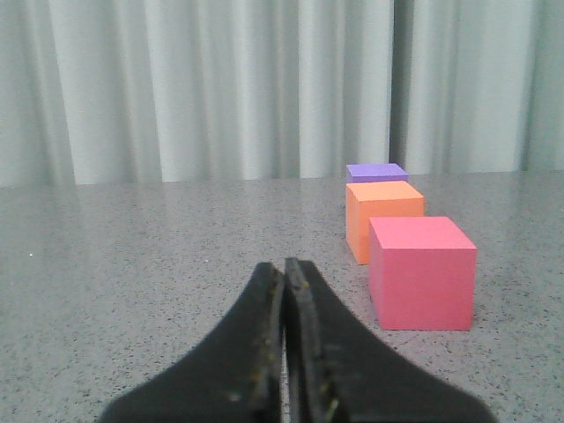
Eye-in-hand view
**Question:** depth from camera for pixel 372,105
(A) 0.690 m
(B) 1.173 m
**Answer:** A

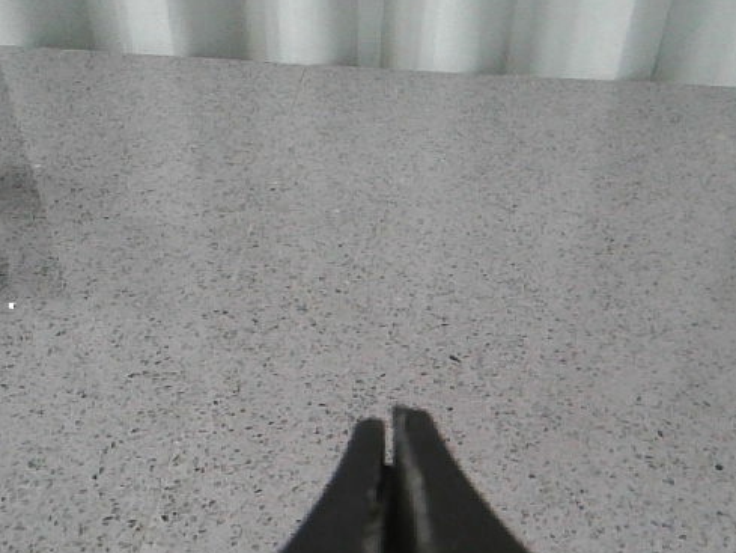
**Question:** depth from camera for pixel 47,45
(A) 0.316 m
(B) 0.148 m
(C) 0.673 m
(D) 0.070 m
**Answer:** C

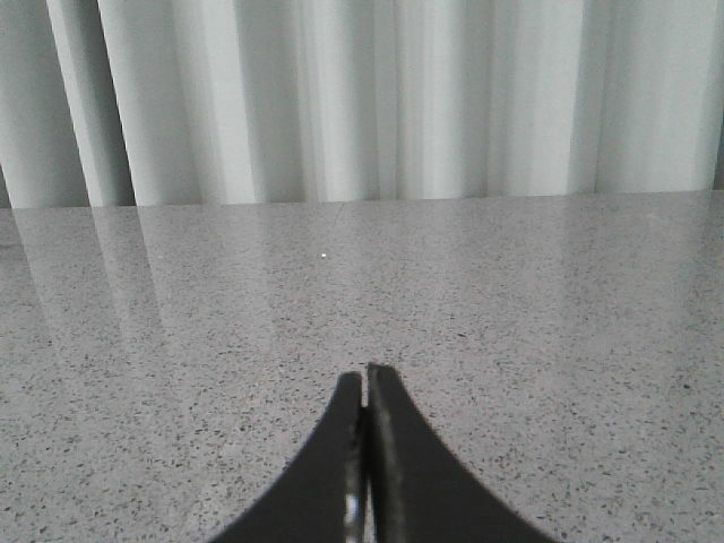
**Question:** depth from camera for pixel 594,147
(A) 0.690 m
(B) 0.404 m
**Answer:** A

